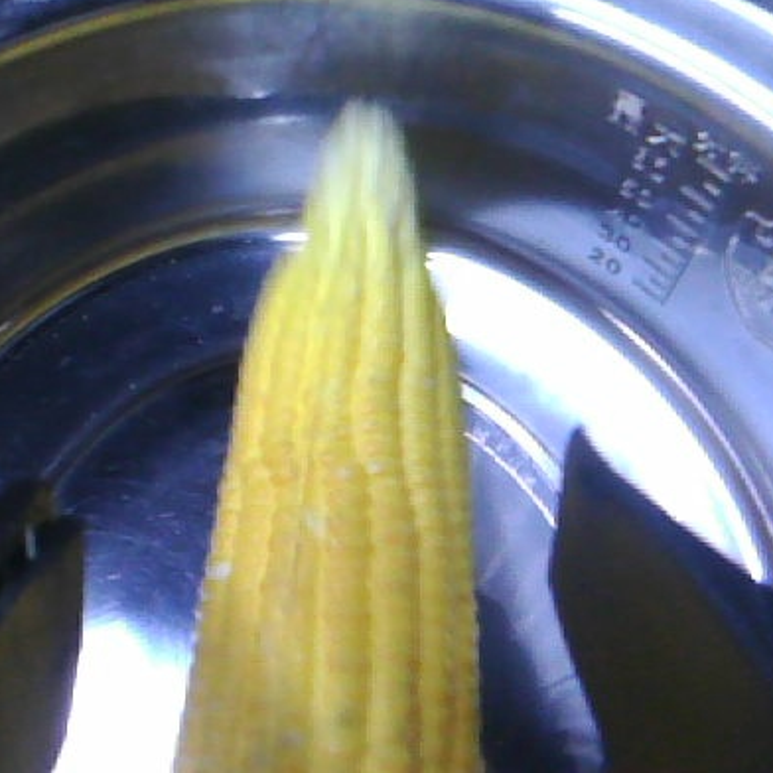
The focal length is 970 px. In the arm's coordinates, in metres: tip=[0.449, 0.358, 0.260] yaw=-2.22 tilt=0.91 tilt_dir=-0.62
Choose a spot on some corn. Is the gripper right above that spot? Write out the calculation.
Corn: pixel (334, 663)
Spot straight below the gripper: (322, 581)
Error right in the image: about 0.001 m
Error up in the image: about -0.010 m
Image right, in the arm's axes = (cos(yaw), sin(yaw)) = (cos(-2.22), sin(-2.22)) = (-0.605, -0.797)
Image up, in the arm's axes = (-sin(yaw), cos(yaw)) = (0.797, -0.605)
Move = error right * image right + error up * image up = 0.001 * (-0.605, -0.797) + (-0.010) * (0.797, -0.605) = (-0.009, 0.005) m
Goal = tip + move = (0.449, 0.358) + (-0.009, 0.005) = (0.440, 0.363) m
Distance to move = sqrt((-0.009)^2 + 0.005^2) = 0.010 m
Lined up (within 0.02 m)? 0.010 < 0.02, so yes
